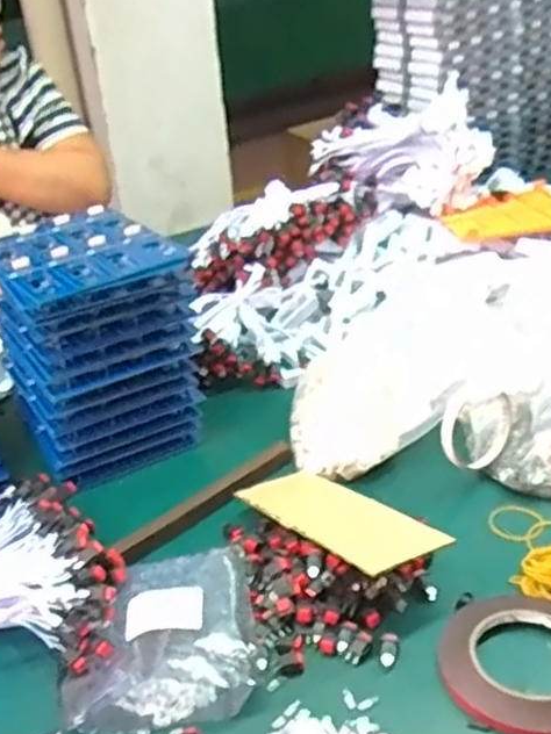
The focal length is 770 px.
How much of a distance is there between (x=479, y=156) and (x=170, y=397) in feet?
2.04

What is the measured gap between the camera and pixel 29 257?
30.94 inches

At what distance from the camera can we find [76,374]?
0.77m

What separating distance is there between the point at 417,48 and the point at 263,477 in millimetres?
957

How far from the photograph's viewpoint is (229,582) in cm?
63.6

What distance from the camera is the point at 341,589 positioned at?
0.61m

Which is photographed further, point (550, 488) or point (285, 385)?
point (285, 385)

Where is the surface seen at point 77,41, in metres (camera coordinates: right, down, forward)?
(-0.670, -1.067, 2.701)

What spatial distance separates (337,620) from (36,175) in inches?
40.13

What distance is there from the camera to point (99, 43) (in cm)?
273.0

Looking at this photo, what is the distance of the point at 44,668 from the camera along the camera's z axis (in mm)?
590

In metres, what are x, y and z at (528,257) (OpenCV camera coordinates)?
(0.341, -0.141, 1.115)

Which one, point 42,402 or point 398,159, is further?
point 398,159

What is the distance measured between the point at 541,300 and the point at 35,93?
906 mm

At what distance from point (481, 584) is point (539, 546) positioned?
72mm

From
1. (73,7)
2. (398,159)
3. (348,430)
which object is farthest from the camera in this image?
(73,7)

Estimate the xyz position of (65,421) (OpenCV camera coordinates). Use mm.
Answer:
(-217, 58, 779)

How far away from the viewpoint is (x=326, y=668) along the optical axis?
570mm

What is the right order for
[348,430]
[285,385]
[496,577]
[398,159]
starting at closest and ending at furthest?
[496,577]
[348,430]
[285,385]
[398,159]

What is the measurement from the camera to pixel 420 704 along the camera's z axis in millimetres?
539

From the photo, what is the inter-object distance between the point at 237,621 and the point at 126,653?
0.302 ft

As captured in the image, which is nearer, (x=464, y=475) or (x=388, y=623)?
(x=388, y=623)

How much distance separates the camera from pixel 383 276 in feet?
3.70
